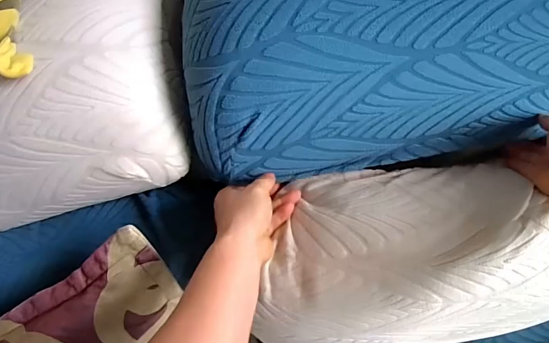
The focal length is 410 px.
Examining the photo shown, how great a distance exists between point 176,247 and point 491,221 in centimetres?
37.8

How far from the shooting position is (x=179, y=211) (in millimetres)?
512

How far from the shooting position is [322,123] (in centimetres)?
41.4

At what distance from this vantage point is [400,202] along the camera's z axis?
41.1 centimetres

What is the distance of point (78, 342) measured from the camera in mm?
398

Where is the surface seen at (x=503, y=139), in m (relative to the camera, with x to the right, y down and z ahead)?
(0.269, -0.046, 0.429)

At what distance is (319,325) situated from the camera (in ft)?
1.412

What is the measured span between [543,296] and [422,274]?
0.607ft

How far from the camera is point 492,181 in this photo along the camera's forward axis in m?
0.406

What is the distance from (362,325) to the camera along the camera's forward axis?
0.427 m

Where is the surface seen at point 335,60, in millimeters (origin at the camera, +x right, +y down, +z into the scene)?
(54, -107, 373)

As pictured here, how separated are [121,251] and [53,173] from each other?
13.4 cm

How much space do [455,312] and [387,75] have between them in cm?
27.7

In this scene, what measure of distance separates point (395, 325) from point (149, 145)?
1.130 ft

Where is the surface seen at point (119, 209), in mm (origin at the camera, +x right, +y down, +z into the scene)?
(-213, 45, 524)

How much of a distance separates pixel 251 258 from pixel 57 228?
0.320 meters

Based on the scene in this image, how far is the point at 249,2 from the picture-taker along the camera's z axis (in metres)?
0.371

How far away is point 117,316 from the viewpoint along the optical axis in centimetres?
40.3
